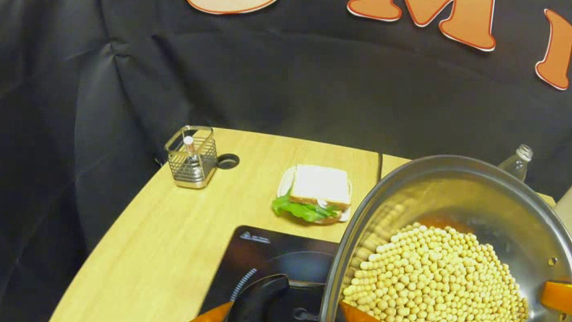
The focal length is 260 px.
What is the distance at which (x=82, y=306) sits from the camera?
0.237m

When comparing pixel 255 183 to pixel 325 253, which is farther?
pixel 255 183

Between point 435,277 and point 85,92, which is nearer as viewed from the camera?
point 435,277

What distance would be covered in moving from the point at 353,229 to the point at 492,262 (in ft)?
0.601

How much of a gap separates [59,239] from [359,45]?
3.272 ft

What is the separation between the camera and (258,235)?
34.4 centimetres

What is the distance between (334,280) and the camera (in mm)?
106

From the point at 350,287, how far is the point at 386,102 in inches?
21.83

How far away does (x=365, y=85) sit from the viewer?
1.901ft

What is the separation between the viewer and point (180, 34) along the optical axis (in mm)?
590

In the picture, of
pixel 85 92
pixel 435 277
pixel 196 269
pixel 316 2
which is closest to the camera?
pixel 435 277

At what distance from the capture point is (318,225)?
413 millimetres

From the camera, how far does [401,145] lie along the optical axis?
65.8 centimetres

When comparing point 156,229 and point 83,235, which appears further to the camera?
point 83,235

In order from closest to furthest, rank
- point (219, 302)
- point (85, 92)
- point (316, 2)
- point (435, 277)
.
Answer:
point (435, 277), point (219, 302), point (316, 2), point (85, 92)

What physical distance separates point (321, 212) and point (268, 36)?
1.518 ft

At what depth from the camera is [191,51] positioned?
626mm

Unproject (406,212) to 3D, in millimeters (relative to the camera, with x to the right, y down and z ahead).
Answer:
(97, 44, 187)

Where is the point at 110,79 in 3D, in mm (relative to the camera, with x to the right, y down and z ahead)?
(-550, -320, 659)

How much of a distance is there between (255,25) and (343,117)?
34.3cm

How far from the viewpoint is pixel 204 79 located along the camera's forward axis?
686 mm

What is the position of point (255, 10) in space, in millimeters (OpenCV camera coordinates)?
(-65, -402, 506)

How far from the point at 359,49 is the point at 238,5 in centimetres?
29.8
